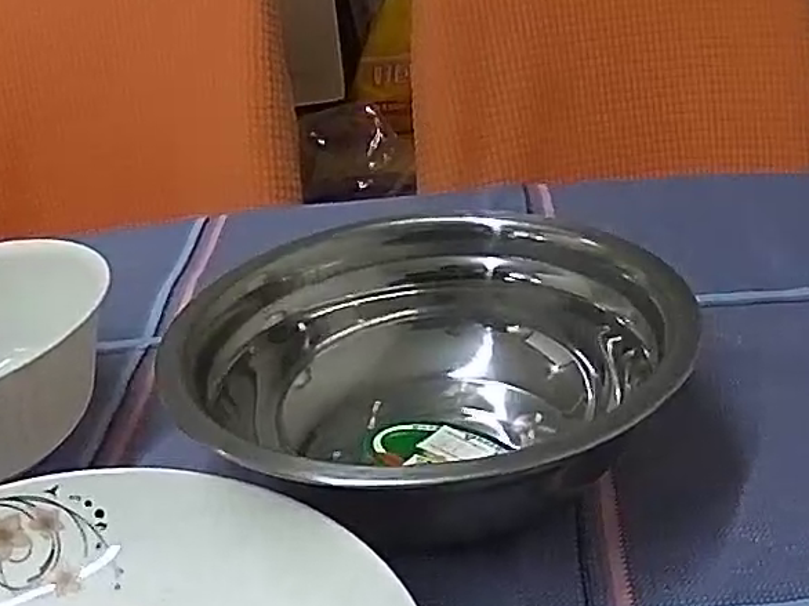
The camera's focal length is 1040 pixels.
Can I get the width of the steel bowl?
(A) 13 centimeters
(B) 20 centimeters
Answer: A
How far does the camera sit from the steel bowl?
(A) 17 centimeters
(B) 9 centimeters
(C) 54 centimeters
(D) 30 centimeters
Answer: D
